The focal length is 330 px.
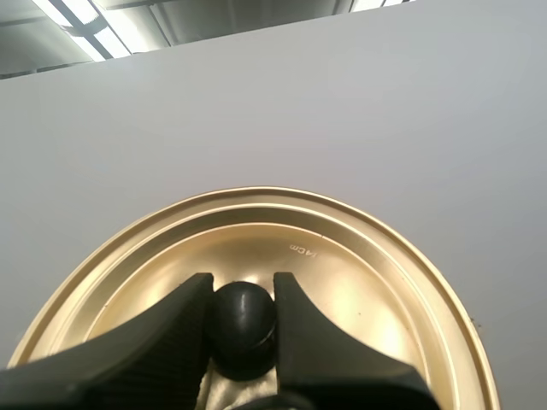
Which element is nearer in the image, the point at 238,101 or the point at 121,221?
the point at 121,221

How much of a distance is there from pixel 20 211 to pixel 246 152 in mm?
195

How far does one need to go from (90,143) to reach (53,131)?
50 mm

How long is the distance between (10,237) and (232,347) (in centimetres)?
25.5

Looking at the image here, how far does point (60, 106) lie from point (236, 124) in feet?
0.646

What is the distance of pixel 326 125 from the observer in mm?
294

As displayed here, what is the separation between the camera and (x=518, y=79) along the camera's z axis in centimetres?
30.6

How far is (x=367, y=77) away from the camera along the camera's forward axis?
12.71 inches

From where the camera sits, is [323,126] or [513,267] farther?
[323,126]

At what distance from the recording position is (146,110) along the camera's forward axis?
32.9 cm

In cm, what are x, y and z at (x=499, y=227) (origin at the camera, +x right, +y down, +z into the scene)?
(15.1, 1.6, 22.6)

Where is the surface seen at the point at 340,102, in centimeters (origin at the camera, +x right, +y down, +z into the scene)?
(5.6, -9.4, 30.7)

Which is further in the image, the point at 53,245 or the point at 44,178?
the point at 44,178

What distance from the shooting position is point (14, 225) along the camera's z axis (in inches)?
10.58

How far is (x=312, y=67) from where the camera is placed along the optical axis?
1.108 ft

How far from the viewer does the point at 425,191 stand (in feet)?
0.810

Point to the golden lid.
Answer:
[376, 299]

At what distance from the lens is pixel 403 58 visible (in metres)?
0.333
